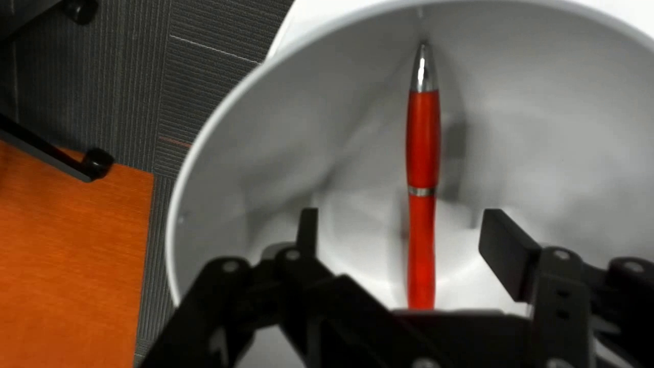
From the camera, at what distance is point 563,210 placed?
16.1cm

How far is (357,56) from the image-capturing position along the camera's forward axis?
0.377 feet

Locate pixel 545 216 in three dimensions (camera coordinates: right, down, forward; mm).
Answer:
(96, 14, 167)

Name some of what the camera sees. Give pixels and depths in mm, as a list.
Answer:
- marker (423, 143): 142 mm
- bowl (552, 154): 151 mm
- carpet (102, 76): 870 mm

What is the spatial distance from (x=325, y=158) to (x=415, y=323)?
91mm

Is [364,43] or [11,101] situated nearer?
[364,43]

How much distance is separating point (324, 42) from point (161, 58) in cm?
87.1

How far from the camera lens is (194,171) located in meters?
0.109

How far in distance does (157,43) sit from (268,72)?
0.868 meters

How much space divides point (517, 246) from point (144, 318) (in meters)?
1.277

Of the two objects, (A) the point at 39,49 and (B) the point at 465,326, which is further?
(A) the point at 39,49

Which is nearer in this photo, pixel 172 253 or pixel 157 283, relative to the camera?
pixel 172 253

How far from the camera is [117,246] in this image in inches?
41.73

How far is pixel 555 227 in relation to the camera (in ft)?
0.543

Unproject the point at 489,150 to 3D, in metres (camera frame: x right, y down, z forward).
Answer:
(0.069, -0.015, 0.161)

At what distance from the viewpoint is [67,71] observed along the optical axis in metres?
0.870

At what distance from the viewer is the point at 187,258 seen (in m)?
0.124

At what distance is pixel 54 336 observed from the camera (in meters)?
1.227
